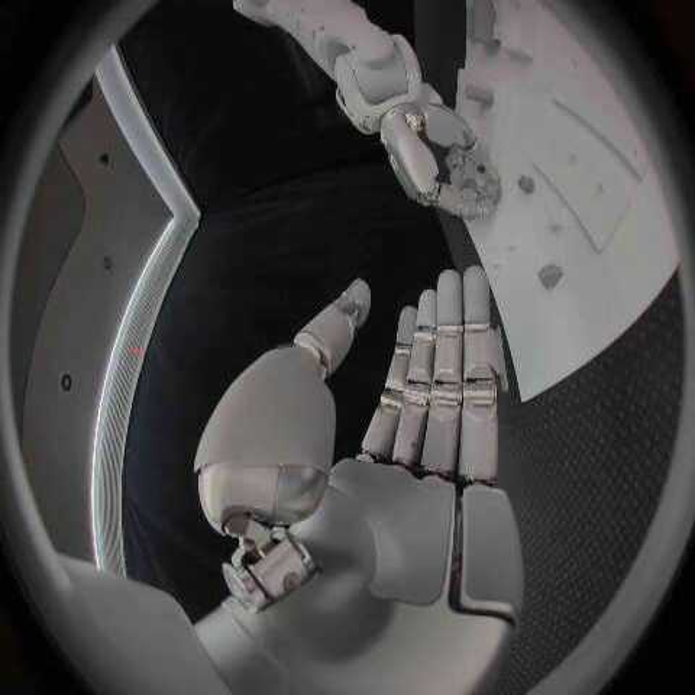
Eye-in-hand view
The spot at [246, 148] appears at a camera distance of 95.3 cm.
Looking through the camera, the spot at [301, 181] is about 119.1 cm away.
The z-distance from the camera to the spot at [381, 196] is 101.1 cm.
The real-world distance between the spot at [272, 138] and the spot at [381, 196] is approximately 78.6 cm.
